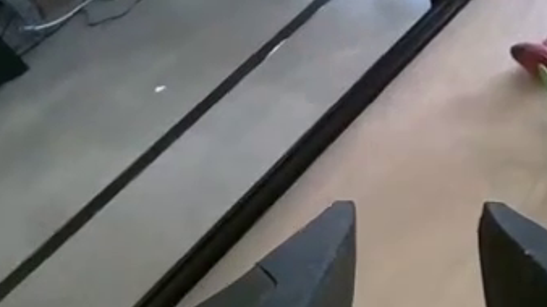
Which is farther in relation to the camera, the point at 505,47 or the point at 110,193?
the point at 110,193

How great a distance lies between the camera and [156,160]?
191.0 centimetres

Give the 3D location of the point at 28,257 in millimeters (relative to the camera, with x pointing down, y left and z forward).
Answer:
(333, 770, 1835)

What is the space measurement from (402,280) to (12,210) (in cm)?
190.7

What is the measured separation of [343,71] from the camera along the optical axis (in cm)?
184.4

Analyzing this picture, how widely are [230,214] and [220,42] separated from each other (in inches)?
71.92

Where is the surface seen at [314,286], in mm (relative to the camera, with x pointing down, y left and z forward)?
(18, -6, 70)

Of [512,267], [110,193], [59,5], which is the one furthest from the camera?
[59,5]

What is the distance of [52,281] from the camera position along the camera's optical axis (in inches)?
67.93

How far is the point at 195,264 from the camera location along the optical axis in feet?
1.574

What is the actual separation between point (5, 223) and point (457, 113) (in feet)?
6.145

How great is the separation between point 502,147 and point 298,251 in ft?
1.345

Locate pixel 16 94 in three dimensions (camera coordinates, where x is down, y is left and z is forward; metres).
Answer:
(-0.266, 1.123, 2.547)

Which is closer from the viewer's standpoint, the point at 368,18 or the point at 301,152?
the point at 301,152

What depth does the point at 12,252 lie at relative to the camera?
1876 mm

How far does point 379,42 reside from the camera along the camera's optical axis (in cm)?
187.7

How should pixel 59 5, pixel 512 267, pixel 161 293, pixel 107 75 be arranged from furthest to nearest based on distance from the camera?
1. pixel 59 5
2. pixel 107 75
3. pixel 161 293
4. pixel 512 267

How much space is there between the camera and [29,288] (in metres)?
1.741

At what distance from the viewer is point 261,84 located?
6.435ft

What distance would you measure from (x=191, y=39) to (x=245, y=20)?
247 mm

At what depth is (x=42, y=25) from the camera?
2.830m

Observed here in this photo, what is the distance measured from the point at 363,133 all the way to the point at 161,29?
212.0 centimetres

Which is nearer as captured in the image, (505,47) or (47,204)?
(505,47)
